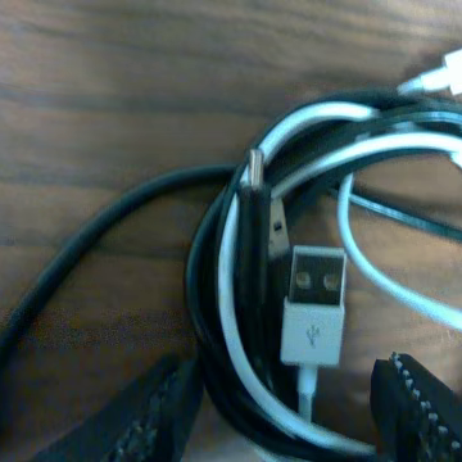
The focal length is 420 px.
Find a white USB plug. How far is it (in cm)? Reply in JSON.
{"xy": [315, 302], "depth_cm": 8.9}
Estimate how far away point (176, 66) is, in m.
0.105
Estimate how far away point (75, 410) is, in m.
0.089
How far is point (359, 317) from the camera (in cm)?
11.8
